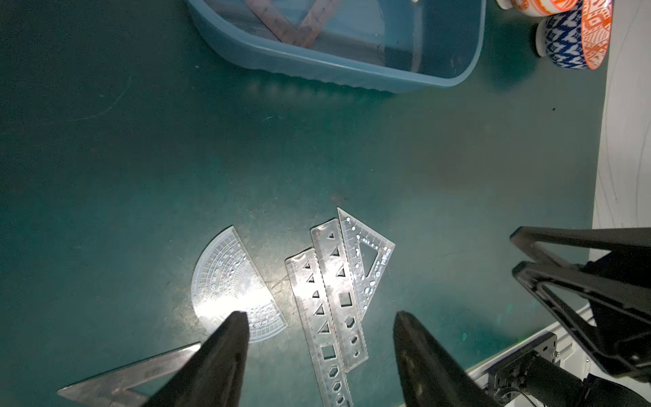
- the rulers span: 16.1 centimetres
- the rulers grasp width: 3.0 centimetres
